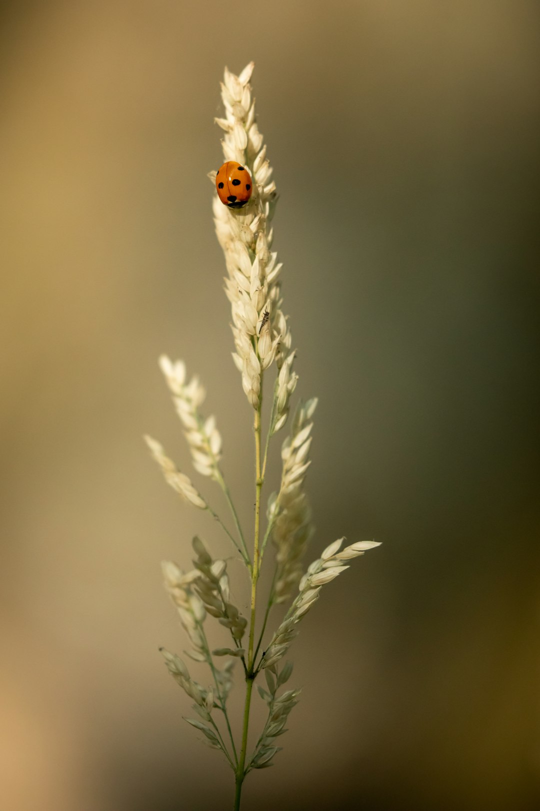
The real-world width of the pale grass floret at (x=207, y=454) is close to 1.5 inches.
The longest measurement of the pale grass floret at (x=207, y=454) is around 4.7 inches.
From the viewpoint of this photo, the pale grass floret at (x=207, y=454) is 3.4 inches away.
